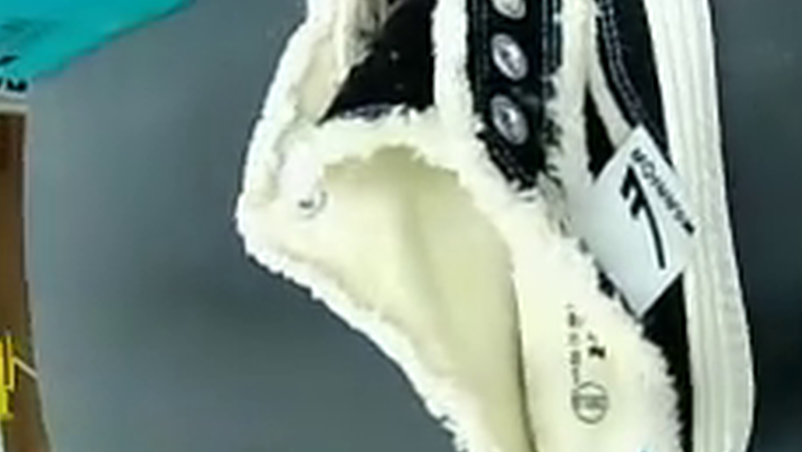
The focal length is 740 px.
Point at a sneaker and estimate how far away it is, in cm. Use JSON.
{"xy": [502, 162], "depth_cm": 14.8}
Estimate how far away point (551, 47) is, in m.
0.179
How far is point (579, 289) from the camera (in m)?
0.160
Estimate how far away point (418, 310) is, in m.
0.205
